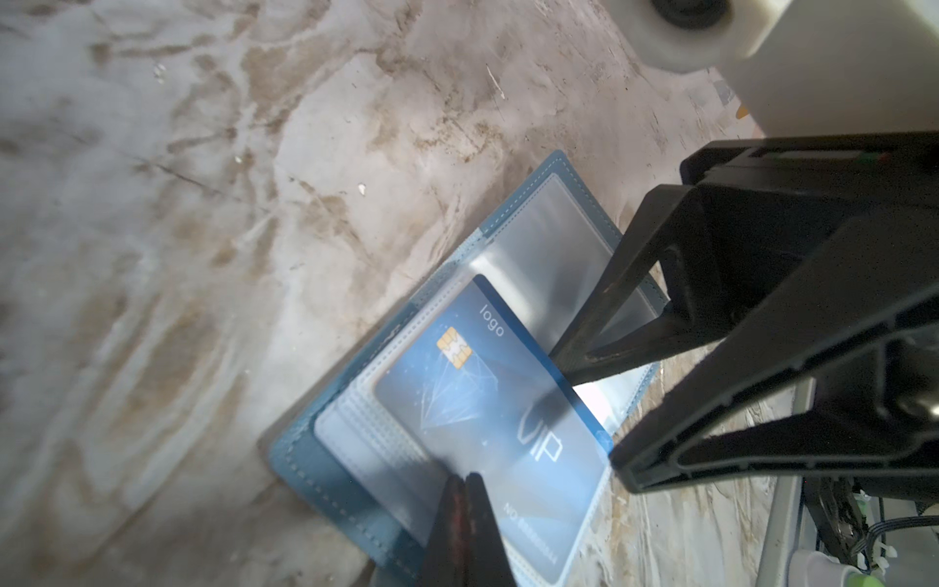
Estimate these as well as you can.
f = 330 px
Query: Along the approach vector, what's the offset from the TCP to the credit card at x=487, y=406? Answer in millimetres. Number only.
Result: 17
Query: Sideways, where's the credit card at x=487, y=406 compared to the fingertips? Answer in millimetres. Number only. Use signs: + is right.
Result: 7
Query: Looking at this wrist-camera photo, should the end effector go up or down to be pointed right at the credit card at x=487, y=406?
Result: up
